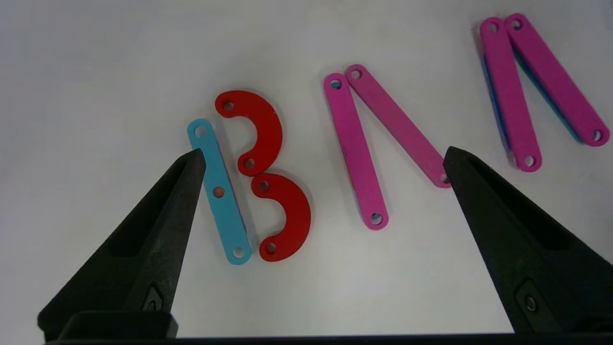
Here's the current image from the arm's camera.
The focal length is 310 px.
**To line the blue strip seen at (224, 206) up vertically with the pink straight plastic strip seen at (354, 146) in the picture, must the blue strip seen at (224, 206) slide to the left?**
no

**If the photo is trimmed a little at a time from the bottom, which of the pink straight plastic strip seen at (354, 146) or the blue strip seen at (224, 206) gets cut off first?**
the blue strip

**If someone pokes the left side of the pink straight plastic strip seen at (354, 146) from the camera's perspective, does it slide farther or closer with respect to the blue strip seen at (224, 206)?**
farther

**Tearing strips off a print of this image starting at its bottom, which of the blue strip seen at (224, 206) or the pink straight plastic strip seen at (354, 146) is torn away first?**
the blue strip

